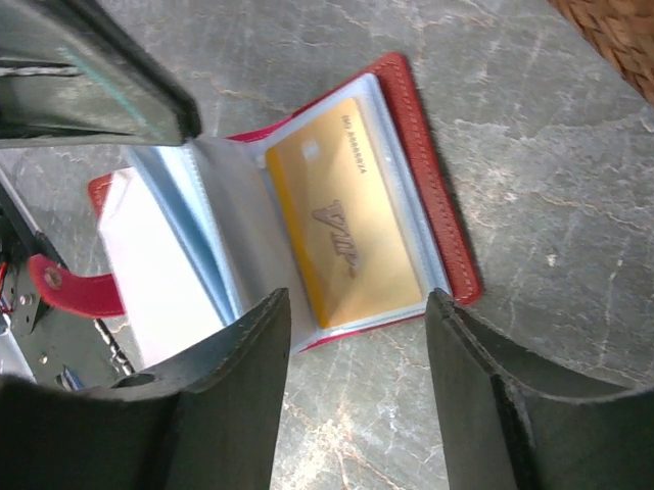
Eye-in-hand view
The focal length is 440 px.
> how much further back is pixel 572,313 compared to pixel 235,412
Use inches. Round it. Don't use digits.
Two inches.
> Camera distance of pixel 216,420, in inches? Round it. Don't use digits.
Three inches.
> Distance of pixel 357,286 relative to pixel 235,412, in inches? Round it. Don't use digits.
Four inches.
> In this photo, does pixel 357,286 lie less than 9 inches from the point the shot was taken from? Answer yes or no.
Yes.
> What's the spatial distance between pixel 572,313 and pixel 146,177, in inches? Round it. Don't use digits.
Six inches.
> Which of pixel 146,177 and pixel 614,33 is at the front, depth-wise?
Pixel 614,33.
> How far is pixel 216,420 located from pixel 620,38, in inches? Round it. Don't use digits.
Five inches.
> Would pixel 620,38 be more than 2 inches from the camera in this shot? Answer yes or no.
Yes.
